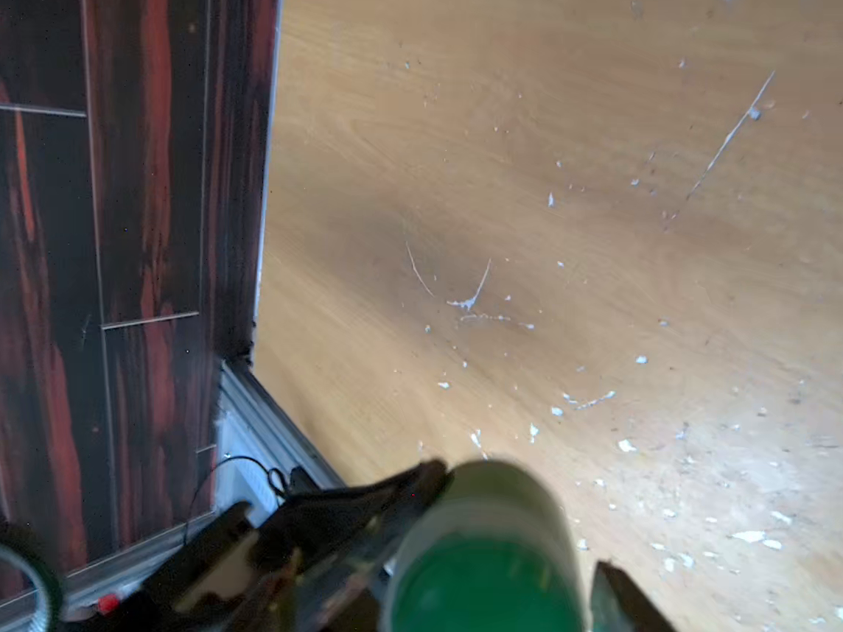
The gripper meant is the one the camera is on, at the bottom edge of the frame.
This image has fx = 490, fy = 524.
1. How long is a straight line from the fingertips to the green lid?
1.8cm
